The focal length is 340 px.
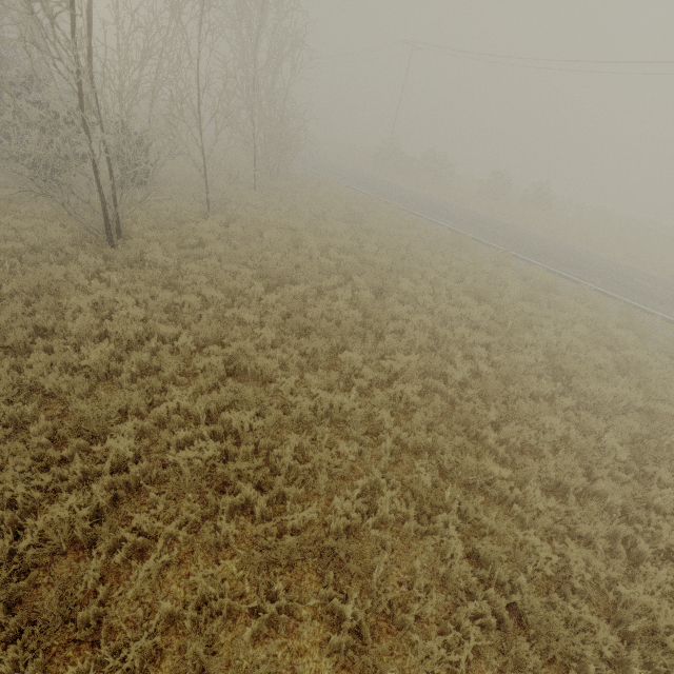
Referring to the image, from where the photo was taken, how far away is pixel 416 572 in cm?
440

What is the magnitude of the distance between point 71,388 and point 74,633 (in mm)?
3691

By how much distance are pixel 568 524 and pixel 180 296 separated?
927 centimetres

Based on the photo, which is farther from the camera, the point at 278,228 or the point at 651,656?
the point at 278,228

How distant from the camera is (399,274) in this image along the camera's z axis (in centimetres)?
1208

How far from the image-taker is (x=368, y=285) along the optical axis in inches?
463

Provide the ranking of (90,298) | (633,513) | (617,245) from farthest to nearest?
(617,245) > (90,298) > (633,513)

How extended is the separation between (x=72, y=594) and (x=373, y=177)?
34695mm

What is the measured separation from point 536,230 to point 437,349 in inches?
822

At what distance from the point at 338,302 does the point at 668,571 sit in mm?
7855

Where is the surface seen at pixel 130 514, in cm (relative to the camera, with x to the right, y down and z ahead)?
(-257, 220, 418)

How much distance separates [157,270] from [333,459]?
23.9 feet

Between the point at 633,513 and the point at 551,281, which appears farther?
the point at 551,281

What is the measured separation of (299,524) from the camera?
182 inches

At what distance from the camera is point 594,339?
32.8ft

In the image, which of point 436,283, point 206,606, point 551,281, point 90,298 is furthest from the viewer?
point 551,281

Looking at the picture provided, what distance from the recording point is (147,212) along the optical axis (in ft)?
43.7

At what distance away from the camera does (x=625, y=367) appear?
9617mm

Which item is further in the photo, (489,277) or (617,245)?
(617,245)
